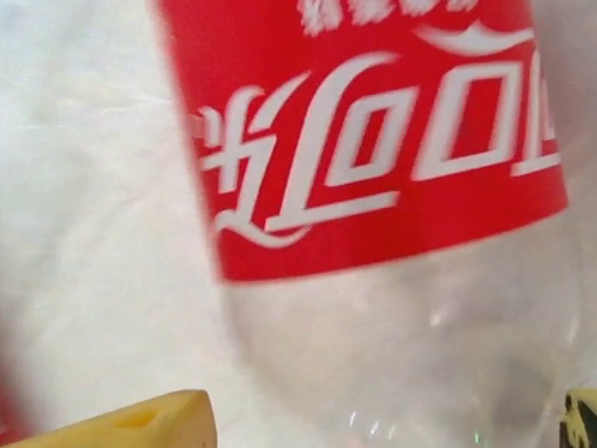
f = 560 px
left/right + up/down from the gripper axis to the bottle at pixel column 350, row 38 Left 0.005 meters, up 0.060 meters.
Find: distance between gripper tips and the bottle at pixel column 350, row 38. 0.061 meters.
